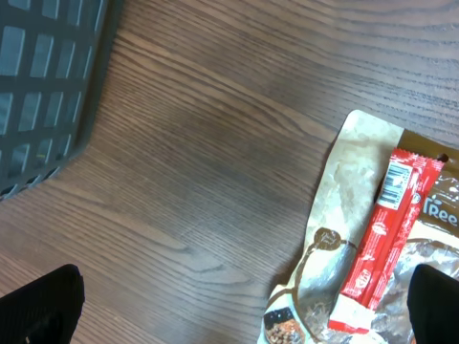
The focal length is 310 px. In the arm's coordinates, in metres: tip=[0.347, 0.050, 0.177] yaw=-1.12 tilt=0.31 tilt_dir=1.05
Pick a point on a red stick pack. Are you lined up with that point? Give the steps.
Red stick pack: at (414, 170)
Spot straight below the gripper: (277, 170)
Offset right in the picture ~ 0.097 m
Offset up in the picture ~ 0.013 m
Picture right, in the arm's axes = (cos(yaw), sin(yaw)) = (cos(-1.12), sin(-1.12)) = (0.436, -0.900)
Picture up, in the arm's axes = (-sin(yaw), cos(yaw)) = (0.900, 0.436)
Move = offset right * picture right + offset up * picture up = 0.097 * (0.436, -0.900) + 0.013 * (0.900, 0.436) = (0.054, -0.082) m
Goal = tip + move = (0.347, 0.050) + (0.054, -0.082) = (0.401, -0.032) m
Distance to move = sqrt(0.054**2 + (-0.082)**2) = 0.098 m
Lined up (within 0.02 m)? 0.098 >= 0.02, so no
